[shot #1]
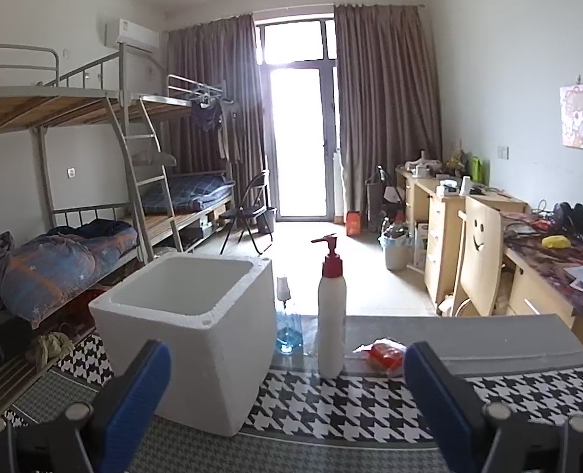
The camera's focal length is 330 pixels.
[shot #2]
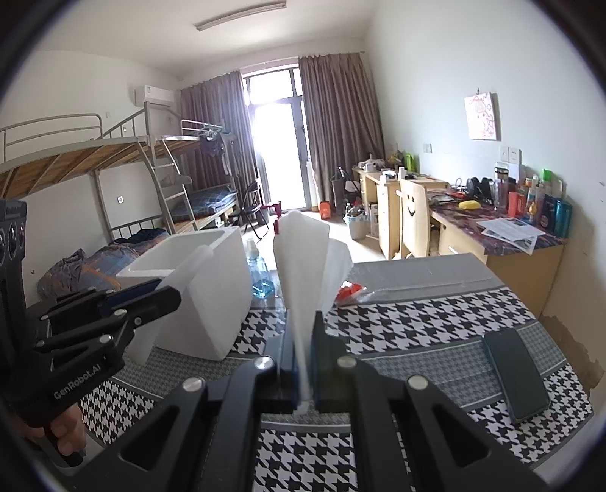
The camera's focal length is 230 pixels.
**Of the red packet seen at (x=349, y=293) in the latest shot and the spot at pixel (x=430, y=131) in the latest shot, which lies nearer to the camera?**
The nearer one is the red packet seen at (x=349, y=293) in the latest shot.

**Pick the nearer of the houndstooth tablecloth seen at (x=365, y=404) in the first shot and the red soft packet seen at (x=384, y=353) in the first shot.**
Should be the houndstooth tablecloth.

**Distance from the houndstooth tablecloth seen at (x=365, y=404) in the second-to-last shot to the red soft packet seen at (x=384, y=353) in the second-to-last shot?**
Around 8.8 centimetres.

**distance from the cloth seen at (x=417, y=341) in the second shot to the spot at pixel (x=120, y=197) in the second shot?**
Just about 319.8 centimetres.

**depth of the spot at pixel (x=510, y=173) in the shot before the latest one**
Approximately 177.7 centimetres.

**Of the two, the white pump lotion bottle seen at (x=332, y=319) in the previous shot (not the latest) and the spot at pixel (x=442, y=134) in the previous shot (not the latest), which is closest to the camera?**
Closer: the white pump lotion bottle seen at (x=332, y=319) in the previous shot (not the latest)

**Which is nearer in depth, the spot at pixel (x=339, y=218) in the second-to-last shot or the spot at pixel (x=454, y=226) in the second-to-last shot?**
It's the spot at pixel (x=454, y=226) in the second-to-last shot.

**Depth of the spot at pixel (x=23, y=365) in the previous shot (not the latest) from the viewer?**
The spot at pixel (x=23, y=365) in the previous shot (not the latest) sits about 123.1 centimetres away.

